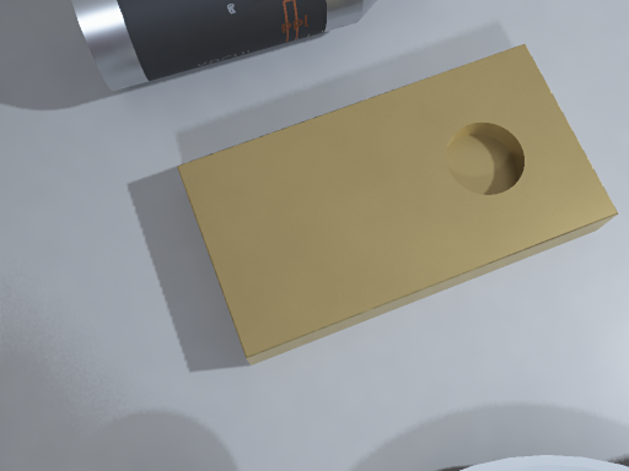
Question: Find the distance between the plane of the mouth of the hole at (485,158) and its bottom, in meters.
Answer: 0.010

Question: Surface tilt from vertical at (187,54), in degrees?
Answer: 2

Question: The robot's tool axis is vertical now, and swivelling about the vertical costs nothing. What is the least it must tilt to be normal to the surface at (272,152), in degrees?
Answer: 0

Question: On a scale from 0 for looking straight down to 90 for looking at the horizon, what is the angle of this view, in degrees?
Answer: 17

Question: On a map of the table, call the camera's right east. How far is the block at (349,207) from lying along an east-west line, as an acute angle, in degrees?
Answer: 21

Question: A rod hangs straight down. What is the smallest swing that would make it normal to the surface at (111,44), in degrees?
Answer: 61

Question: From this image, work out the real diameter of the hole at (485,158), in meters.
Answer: 0.030

